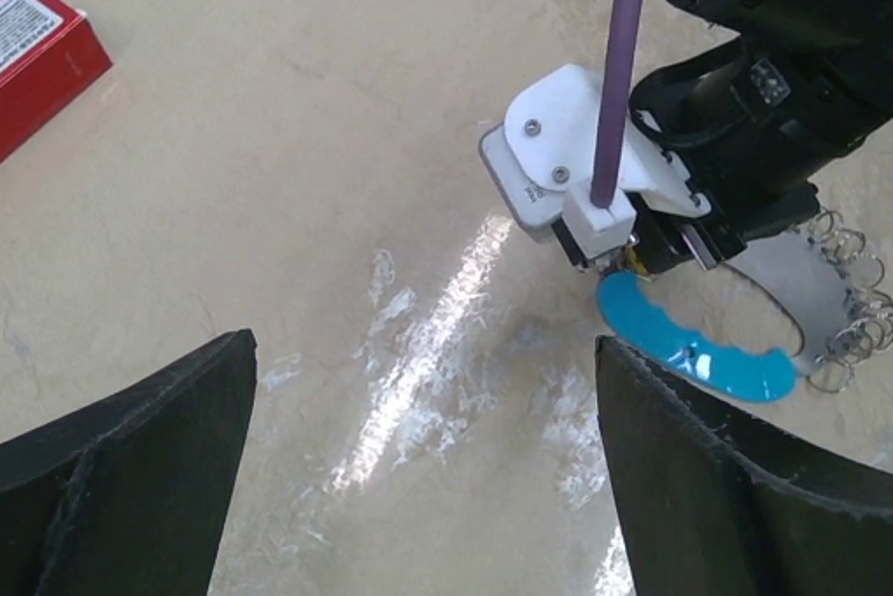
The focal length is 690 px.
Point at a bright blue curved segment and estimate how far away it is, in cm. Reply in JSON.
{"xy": [727, 370], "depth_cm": 37.1}
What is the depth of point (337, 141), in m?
0.412
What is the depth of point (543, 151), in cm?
22.2
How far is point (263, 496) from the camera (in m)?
0.330
